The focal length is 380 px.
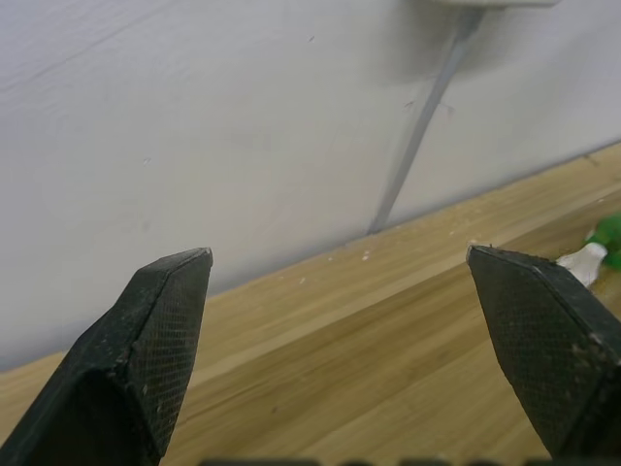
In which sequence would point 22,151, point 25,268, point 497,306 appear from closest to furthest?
point 497,306 → point 22,151 → point 25,268

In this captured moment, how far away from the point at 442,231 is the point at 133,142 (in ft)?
0.815

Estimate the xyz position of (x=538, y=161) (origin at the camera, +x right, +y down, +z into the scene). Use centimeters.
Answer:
(23.1, -7.0, 38.6)

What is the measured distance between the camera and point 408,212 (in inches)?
12.93

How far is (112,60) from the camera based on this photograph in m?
0.147

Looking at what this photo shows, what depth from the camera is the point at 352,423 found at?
213 millimetres

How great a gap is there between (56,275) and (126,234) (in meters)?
0.041

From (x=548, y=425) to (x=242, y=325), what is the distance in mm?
201

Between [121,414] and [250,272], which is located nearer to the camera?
[121,414]

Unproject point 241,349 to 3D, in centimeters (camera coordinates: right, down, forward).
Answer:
(-4.2, 7.3, 23.7)

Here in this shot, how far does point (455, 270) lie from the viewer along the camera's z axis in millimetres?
297

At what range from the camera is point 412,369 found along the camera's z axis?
238 mm

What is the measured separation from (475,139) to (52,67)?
0.276 metres

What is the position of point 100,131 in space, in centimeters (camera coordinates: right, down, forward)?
(-8.8, -4.2, 16.2)

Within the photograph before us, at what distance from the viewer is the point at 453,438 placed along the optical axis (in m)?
0.211

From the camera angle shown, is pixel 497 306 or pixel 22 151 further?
pixel 22 151

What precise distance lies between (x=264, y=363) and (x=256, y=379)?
0.010 meters

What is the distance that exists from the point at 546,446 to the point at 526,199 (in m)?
0.345

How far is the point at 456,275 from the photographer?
29.4cm

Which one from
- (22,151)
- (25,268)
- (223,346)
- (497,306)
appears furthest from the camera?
(223,346)

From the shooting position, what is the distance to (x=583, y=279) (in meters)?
0.280

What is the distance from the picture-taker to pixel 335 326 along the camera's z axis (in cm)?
25.4

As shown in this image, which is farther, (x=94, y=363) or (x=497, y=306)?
(x=497, y=306)
